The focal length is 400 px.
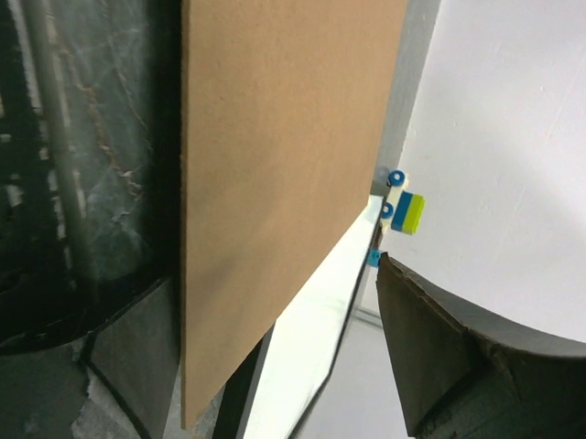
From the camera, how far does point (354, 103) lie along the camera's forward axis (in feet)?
0.870

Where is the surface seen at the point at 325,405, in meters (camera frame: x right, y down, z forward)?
(0.062, 0.359, 0.759)

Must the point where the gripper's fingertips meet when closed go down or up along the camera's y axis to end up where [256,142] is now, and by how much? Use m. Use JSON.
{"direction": "up", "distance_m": 0.046}

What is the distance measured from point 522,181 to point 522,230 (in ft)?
0.334

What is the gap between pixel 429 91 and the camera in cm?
72.3

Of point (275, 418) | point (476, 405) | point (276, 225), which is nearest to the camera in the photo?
point (476, 405)

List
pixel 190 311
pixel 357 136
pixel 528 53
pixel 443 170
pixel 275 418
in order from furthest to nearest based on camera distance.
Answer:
pixel 443 170 → pixel 528 53 → pixel 275 418 → pixel 357 136 → pixel 190 311

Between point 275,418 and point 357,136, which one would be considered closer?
point 357,136

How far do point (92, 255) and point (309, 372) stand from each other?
0.431 m

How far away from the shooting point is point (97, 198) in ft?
0.338

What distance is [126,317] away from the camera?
88 mm

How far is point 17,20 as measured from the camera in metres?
0.072

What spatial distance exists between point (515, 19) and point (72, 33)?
73.7cm

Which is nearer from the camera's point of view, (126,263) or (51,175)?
(51,175)

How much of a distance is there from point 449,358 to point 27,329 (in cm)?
9.7

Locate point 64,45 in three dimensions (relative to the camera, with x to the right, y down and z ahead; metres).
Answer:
(-0.048, -0.037, 0.082)

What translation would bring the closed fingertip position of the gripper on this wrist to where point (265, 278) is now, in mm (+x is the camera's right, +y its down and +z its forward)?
(-10, 12, 46)

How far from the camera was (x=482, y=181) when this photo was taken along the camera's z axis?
0.757 metres

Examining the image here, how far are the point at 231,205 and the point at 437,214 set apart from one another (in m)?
0.750

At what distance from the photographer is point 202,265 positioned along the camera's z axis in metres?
0.131

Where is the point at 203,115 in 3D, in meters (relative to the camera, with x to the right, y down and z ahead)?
(-0.025, -0.029, 0.110)

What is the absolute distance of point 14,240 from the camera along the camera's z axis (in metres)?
0.084

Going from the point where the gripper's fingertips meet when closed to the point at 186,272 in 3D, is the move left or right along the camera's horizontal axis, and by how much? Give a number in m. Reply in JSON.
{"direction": "left", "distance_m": 0.029}

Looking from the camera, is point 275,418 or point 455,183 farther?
point 455,183

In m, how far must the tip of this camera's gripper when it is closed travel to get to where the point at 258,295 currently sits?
0.047

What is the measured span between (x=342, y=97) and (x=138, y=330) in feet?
0.617

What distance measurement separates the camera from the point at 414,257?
0.879m
